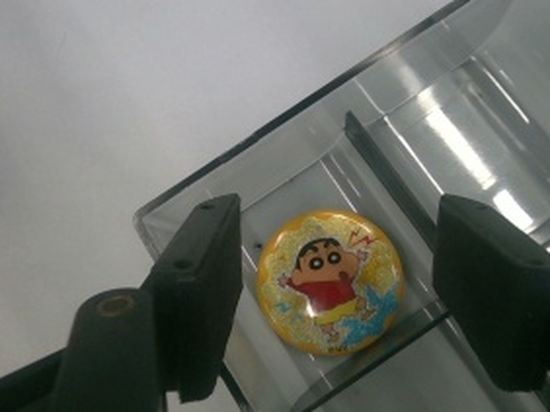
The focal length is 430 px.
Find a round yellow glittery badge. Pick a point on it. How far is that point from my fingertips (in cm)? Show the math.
Where the fingertips would meet: pixel (327, 223), depth ≈ 11.2 cm
Round yellow glittery badge: pixel (330, 272), depth ≈ 12.5 cm
Forward = object depth − fingertip depth = 12.5 − 11.2 = 1.3 cm
Right of the fingertips ≈ 0.2 cm
Down from the fingertips ≈ 1.5 cm
Straight-line distance = √(forward² + right² + down²) = √(1.3² + 0.2² + 1.5²) = 2.0 cm
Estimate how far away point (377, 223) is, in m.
0.14
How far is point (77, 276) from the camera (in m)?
0.15
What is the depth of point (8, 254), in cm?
15.0
